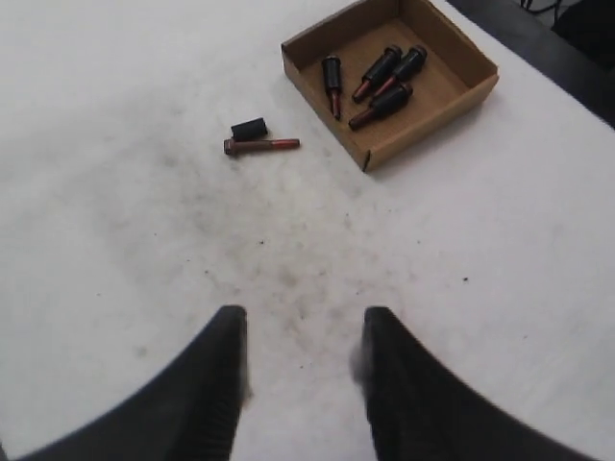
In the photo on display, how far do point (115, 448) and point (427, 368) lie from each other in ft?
0.177

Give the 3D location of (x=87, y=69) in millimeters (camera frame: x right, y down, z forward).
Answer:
(-240, -152, 516)

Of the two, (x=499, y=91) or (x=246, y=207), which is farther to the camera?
(x=499, y=91)

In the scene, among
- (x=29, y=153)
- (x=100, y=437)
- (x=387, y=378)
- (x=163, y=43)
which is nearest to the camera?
(x=100, y=437)

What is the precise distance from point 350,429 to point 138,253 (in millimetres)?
235

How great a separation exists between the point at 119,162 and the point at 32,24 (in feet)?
0.746

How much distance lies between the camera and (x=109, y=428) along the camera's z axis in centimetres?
6.6

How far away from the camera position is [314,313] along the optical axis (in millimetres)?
400

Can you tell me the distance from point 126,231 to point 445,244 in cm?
29.1

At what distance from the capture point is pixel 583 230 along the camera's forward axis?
0.422m

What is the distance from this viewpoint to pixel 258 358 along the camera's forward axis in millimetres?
387

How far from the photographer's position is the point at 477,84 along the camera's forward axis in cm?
47.2

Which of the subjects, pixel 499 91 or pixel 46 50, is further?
pixel 46 50

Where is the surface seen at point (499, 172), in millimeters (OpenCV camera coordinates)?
(181, -35, 448)

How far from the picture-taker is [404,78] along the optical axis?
0.483 meters

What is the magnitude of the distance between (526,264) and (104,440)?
41.0 centimetres

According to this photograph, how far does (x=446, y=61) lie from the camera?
1.625 ft

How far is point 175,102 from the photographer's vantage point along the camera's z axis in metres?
0.494

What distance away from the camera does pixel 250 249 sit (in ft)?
1.396

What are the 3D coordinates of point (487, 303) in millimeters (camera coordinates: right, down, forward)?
(151, 80, 399)

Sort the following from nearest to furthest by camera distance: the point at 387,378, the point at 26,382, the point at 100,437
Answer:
the point at 100,437, the point at 387,378, the point at 26,382

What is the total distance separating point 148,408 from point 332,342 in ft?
1.087

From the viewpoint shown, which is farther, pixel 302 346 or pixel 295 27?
pixel 295 27
